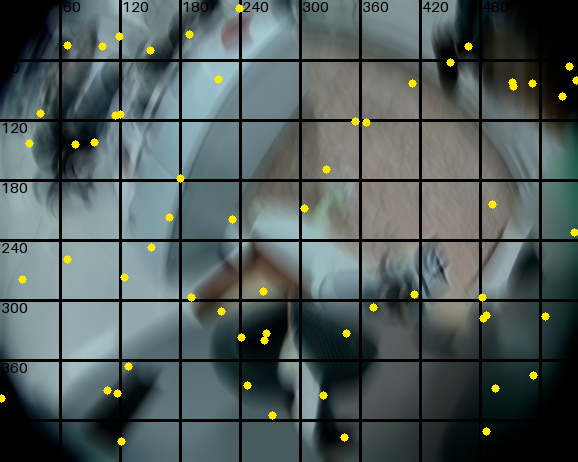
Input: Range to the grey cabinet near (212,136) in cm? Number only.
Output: 45.7
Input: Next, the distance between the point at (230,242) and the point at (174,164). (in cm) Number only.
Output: 82.2
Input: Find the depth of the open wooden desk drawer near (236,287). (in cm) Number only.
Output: 47.2
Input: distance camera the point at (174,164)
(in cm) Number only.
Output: 45.9
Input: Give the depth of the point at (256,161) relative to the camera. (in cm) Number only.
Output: 84.1
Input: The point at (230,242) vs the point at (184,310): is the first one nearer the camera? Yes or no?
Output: No.
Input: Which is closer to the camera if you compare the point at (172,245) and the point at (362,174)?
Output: point at (172,245)
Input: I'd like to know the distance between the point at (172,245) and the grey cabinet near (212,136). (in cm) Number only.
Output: 61.9
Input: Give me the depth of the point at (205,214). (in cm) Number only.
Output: 74.3
